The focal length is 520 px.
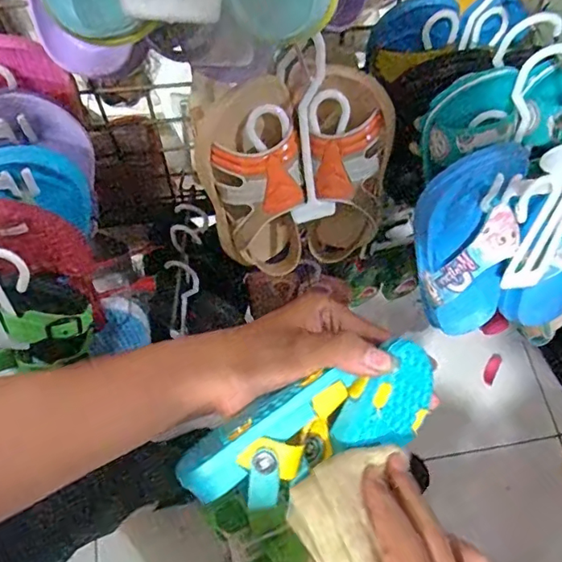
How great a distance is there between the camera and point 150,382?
346mm

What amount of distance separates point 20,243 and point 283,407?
9.39 inches

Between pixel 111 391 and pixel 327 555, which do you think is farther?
pixel 111 391

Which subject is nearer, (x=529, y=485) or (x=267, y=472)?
(x=267, y=472)

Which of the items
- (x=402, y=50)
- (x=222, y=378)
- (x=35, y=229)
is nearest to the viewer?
(x=222, y=378)

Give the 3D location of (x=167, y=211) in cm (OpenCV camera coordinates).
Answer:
(-15.4, -9.4, 70.5)

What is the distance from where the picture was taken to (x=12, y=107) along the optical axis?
0.413 meters

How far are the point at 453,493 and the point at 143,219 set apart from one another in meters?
0.668

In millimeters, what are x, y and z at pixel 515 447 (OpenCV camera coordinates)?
(405, 287, 896)

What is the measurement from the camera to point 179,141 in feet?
2.036

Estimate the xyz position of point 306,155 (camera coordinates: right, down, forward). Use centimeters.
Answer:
(2.1, -10.3, 43.0)

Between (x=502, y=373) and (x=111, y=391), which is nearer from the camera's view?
(x=111, y=391)

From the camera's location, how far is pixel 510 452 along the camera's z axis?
2.929 ft

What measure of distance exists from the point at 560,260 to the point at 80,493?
0.439 m

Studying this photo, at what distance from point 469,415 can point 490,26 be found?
65.9cm

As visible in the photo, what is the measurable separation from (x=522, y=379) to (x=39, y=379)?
0.863 metres

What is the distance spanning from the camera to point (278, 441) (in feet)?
1.017

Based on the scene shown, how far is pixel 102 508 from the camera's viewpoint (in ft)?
1.387

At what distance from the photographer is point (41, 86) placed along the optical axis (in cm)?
47.4

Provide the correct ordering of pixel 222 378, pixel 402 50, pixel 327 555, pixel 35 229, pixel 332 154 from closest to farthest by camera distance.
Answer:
pixel 327 555 → pixel 222 378 → pixel 35 229 → pixel 332 154 → pixel 402 50

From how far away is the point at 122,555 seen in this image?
789 millimetres

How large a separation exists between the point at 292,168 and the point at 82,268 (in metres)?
0.197

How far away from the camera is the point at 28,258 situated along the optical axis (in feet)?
1.341
